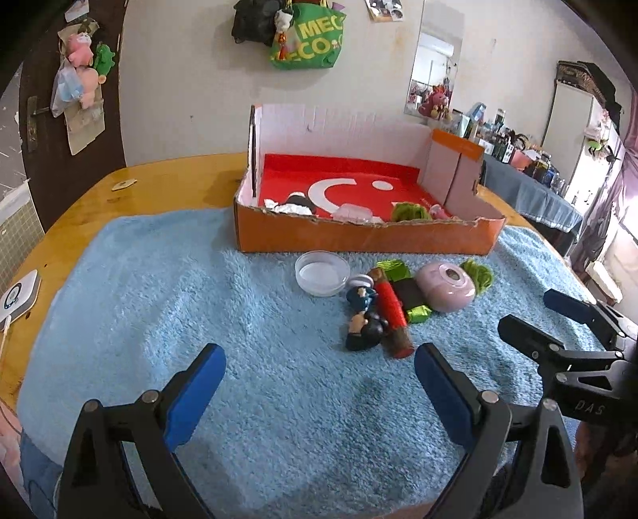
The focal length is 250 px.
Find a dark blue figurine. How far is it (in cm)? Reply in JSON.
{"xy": [359, 298], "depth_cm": 15.8}
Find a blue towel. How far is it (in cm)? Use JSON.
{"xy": [309, 428], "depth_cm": 10.8}
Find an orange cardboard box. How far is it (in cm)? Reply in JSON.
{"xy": [448, 161], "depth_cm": 29.6}
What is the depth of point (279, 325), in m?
0.152
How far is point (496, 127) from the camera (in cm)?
99.6
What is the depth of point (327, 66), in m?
0.875
